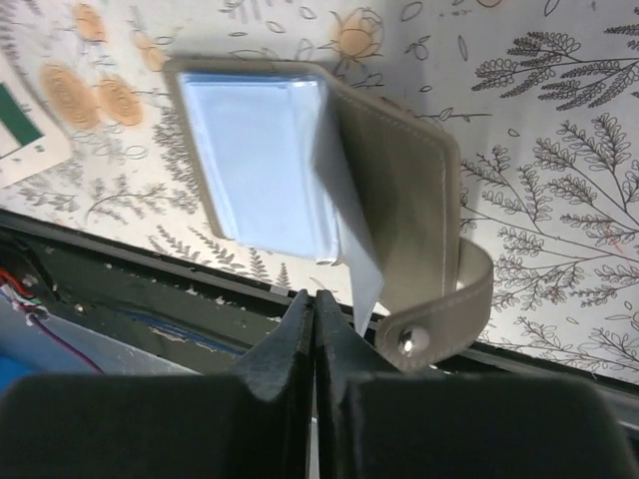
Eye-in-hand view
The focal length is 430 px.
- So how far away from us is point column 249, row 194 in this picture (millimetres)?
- around 220 mm
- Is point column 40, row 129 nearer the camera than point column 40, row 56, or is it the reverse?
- point column 40, row 56
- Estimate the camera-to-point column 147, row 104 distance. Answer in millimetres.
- around 228 mm
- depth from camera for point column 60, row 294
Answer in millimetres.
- around 438 mm
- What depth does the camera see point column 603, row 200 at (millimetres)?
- around 160 mm
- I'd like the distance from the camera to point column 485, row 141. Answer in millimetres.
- around 165 mm
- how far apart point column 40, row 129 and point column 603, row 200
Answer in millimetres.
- around 315 mm
